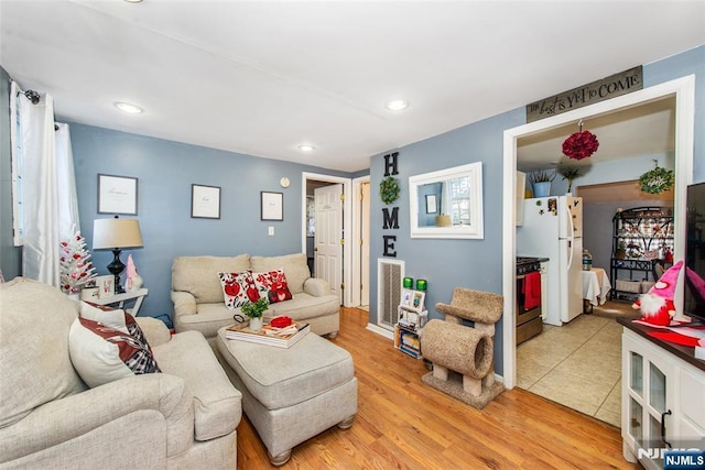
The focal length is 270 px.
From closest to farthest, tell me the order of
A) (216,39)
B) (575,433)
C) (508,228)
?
(216,39), (575,433), (508,228)

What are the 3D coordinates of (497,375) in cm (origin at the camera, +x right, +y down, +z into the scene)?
(122, 119, 231)

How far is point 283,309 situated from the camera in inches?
110

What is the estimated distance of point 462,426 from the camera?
1.78m

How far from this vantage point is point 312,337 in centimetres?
203

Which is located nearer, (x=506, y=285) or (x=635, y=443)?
(x=635, y=443)

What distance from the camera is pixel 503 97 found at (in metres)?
2.02

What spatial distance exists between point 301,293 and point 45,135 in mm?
2551

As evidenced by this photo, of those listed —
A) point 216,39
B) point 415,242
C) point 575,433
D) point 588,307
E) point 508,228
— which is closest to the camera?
point 216,39

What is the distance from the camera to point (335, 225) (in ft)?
14.7

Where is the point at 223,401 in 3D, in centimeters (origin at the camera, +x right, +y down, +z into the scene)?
(-61, 78, 128)

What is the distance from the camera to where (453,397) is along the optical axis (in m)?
2.09

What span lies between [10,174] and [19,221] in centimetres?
31

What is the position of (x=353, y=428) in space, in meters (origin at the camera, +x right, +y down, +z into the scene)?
(0.00, 1.24, 1.76)

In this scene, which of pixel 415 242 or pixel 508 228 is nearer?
pixel 508 228

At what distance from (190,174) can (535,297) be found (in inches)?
167

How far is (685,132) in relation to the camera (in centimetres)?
146

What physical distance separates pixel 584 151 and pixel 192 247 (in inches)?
148

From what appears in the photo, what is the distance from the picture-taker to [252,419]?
165 cm

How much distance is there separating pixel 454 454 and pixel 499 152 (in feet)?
7.14

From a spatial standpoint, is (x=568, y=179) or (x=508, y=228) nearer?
(x=508, y=228)

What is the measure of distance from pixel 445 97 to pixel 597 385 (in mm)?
2587

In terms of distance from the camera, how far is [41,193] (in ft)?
6.08
